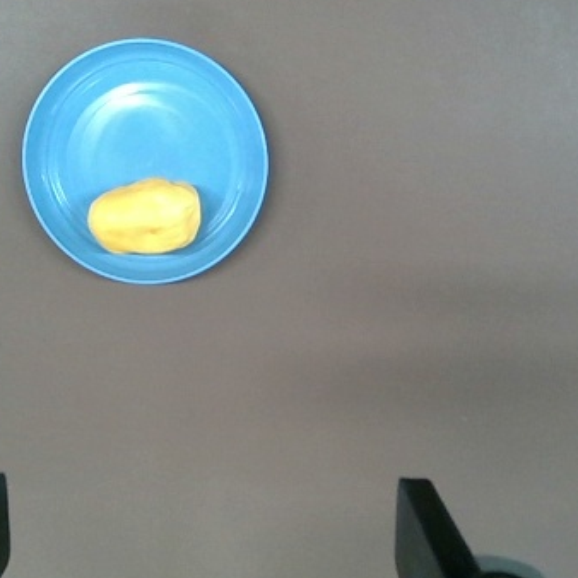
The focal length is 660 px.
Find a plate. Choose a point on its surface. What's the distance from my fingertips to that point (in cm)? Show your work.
Where the fingertips would meet: pixel (208, 491), depth ≈ 16.4 cm
Plate: pixel (139, 110), depth ≈ 54.6 cm
Forward = object depth - fingertip depth = 54.6 - 16.4 = 38.2 cm
Right of the fingertips ≈ -8.2 cm
Down from the fingertips ≈ -17.6 cm
Total distance = √(forward² + right² + down²) = √(38.2² + (-8.2)² + (-17.6)²) = 42.9 cm
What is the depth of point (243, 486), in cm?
61.4
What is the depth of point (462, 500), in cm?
62.4
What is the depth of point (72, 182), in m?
0.55
